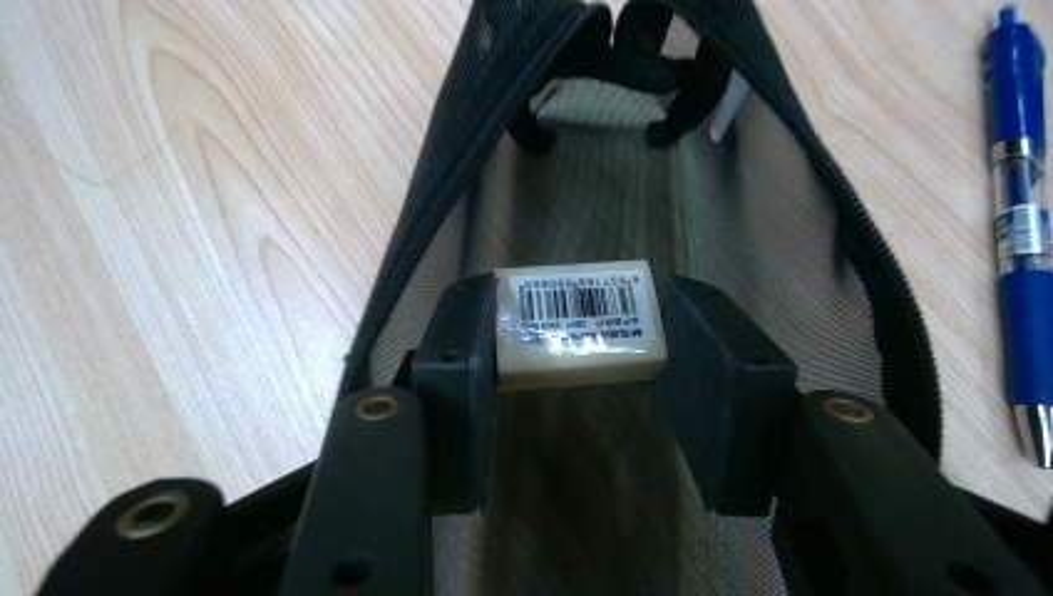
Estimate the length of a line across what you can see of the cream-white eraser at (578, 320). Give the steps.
Actual span: about 2.0 cm
Opposite edges: (575, 264), (582, 383)
Span in the image = sqrt((582 - 575)^2 + (383 - 264)^2) = 119 px
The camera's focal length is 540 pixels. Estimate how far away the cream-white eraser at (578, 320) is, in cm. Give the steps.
Distance from the camera = focal length * actual span / span in the image = 540 * 2.0 / 119 = 9.1 cm
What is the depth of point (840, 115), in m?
0.179
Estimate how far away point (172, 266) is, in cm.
17.1
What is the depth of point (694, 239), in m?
0.168
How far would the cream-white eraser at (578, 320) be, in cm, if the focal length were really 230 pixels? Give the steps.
Distance from the camera = focal length * actual span / span in the image = 230 * 2.0 / 119 = 3.9 cm
